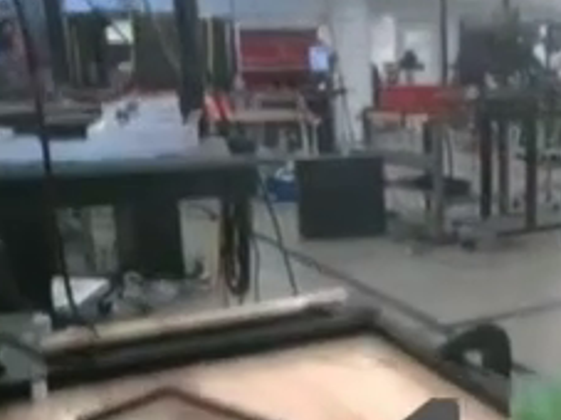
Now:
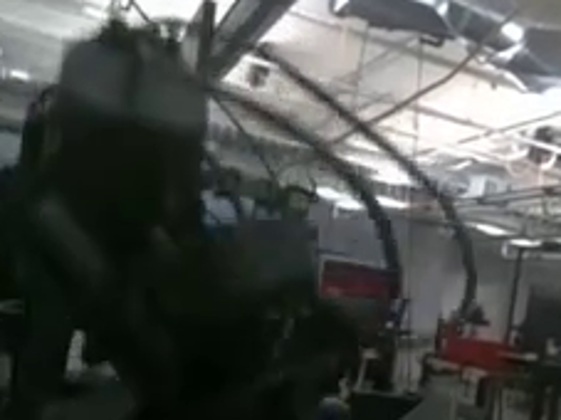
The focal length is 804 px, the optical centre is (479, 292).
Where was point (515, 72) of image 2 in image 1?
out of view
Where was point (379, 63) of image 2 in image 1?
out of view
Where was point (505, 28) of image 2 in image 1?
out of view
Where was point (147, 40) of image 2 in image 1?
moved
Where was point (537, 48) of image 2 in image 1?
out of view
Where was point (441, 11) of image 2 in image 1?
out of view
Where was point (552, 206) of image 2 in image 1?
out of view
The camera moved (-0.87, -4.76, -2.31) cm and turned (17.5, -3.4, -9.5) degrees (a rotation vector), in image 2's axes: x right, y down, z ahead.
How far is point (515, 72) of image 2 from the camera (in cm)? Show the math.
In image 1: out of view, so can't triangulate
Depth by eye ≈ 468.2 cm
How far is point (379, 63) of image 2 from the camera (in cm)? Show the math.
In image 1: out of view, so can't triangulate
Depth by eye ≈ 503.5 cm
